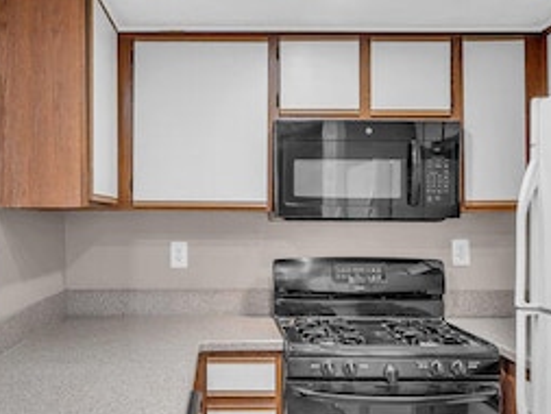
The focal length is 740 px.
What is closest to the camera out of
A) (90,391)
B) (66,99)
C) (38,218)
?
(90,391)

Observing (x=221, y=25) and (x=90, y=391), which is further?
(x=221, y=25)

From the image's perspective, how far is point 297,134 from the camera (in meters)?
3.00

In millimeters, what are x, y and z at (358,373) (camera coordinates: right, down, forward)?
(285, 588, 2611)

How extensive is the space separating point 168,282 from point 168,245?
0.17 meters

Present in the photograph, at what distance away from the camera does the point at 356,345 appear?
267 centimetres

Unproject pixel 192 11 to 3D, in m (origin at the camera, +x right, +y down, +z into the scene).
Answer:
(-0.33, -0.75, 2.85)

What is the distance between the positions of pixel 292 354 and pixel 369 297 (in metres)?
0.71

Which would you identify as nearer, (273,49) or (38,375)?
(38,375)

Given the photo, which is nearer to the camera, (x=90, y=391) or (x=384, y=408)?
(x=90, y=391)

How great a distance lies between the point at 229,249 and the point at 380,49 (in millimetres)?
1098

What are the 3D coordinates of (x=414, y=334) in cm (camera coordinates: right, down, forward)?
(53, 49, 287)

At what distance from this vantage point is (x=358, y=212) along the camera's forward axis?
3.00 meters

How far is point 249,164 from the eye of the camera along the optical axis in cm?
310

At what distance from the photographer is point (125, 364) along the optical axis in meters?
2.19

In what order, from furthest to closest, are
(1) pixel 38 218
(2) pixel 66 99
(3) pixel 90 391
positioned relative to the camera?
1. (1) pixel 38 218
2. (2) pixel 66 99
3. (3) pixel 90 391

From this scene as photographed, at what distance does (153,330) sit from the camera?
2895mm

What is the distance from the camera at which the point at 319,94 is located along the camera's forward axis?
313 cm

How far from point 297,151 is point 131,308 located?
1052mm

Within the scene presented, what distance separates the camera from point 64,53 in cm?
238

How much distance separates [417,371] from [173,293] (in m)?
1.21

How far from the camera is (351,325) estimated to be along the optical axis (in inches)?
121

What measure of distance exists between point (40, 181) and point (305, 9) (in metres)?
1.20
